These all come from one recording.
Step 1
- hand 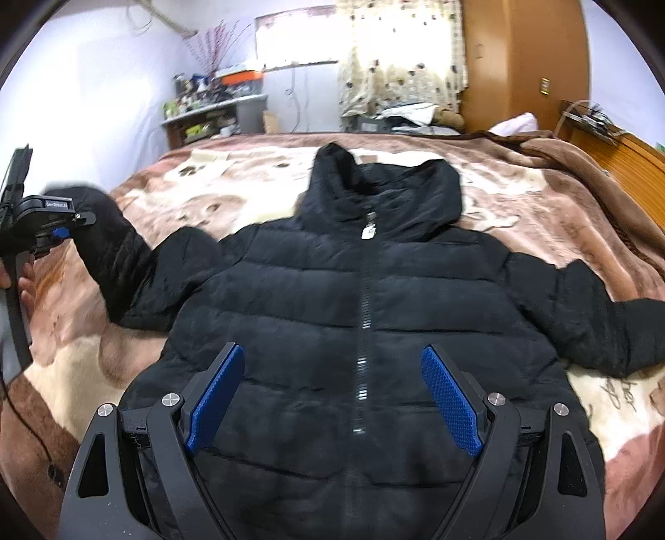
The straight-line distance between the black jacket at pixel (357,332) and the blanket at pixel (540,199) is 64.9 cm.
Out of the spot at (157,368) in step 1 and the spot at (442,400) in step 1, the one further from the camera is the spot at (157,368) in step 1.
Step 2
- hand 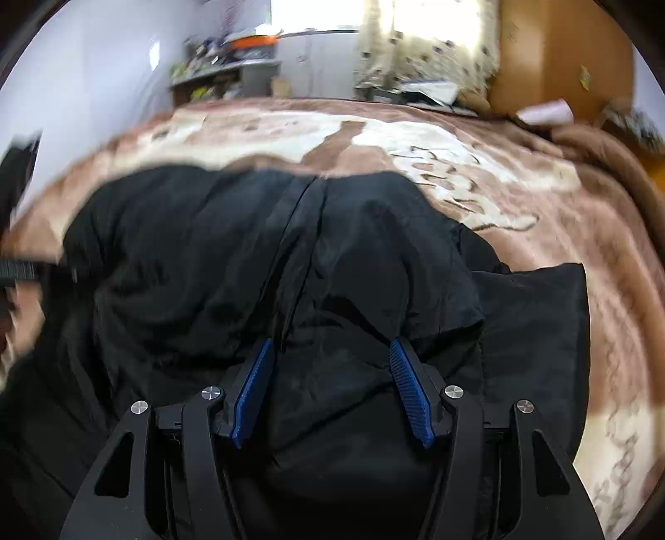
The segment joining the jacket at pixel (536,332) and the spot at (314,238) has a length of 14.9 cm.
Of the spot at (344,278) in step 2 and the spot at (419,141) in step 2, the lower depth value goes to the spot at (344,278) in step 2.
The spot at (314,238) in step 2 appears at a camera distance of 13.8 cm.
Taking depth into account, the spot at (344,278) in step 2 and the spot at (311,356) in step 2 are 4.0 cm apart.
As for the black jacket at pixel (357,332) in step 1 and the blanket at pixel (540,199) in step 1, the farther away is the blanket.
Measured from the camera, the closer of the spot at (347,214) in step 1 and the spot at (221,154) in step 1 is the spot at (347,214) in step 1.
